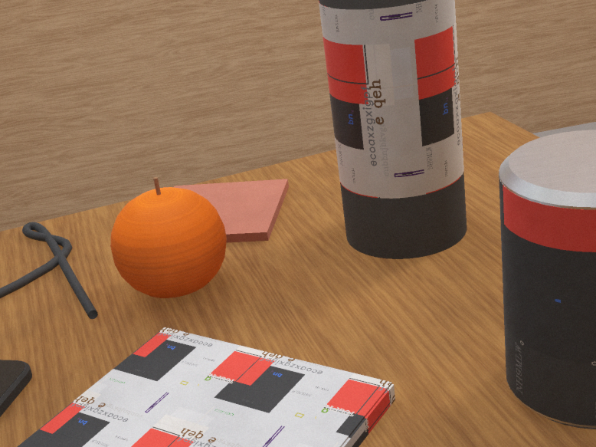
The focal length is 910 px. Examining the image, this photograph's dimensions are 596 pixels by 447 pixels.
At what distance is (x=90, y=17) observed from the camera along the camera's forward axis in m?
2.713

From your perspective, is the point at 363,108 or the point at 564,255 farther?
the point at 363,108

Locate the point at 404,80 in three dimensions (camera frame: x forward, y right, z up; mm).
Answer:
(499, 58, 78)

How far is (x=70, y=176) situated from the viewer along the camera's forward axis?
114.18 inches

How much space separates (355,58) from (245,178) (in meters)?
0.214

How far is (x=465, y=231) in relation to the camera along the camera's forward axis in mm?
565

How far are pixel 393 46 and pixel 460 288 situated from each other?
0.451ft

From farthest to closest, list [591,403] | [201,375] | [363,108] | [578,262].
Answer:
[363,108] → [201,375] → [591,403] → [578,262]

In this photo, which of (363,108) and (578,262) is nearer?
(578,262)

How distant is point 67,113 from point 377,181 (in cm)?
243.1

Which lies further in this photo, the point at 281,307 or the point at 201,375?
the point at 281,307

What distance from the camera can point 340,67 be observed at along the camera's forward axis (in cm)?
51.0

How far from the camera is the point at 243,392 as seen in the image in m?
0.428

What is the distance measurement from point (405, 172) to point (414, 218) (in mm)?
30

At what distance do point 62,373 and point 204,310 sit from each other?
8.7 cm

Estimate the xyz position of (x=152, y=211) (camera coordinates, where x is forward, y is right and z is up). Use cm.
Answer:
(50.9, -8.1, 0.6)

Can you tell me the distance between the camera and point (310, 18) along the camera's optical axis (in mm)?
2824

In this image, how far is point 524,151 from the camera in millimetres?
386

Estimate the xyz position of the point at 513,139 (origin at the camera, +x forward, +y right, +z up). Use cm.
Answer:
(69.6, 16.4, 6.4)

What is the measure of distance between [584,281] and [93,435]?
0.735 feet

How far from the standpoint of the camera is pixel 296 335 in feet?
1.591

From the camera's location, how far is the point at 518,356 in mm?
395

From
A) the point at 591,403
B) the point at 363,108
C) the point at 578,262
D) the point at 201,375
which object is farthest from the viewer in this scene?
the point at 363,108
